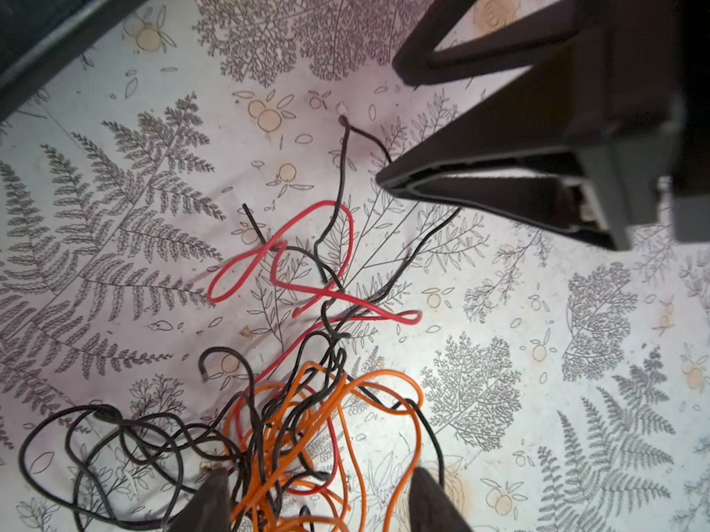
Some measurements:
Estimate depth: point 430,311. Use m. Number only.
0.187
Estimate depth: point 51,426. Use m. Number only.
0.129
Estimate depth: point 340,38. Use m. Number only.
0.179
